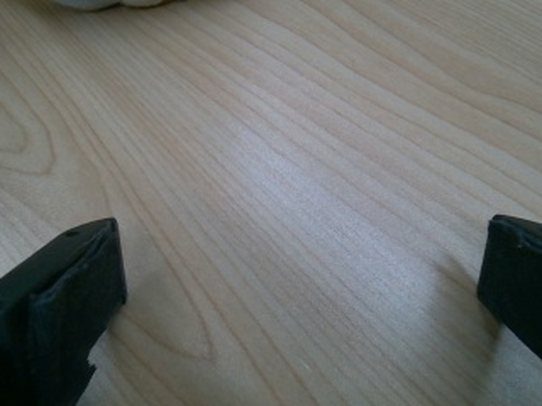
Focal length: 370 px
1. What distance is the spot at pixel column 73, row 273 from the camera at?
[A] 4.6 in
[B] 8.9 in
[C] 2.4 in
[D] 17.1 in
[C] 2.4 in
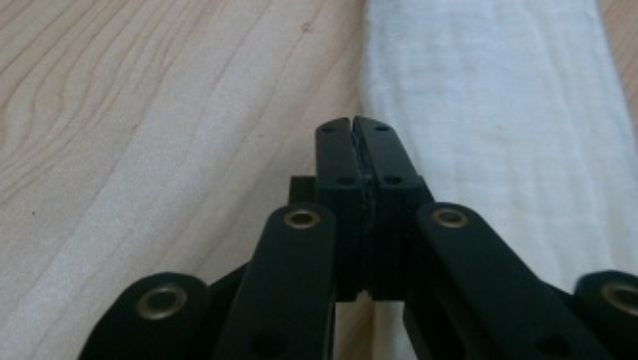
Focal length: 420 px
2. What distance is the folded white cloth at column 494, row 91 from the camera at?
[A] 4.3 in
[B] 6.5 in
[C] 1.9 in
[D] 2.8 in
[A] 4.3 in
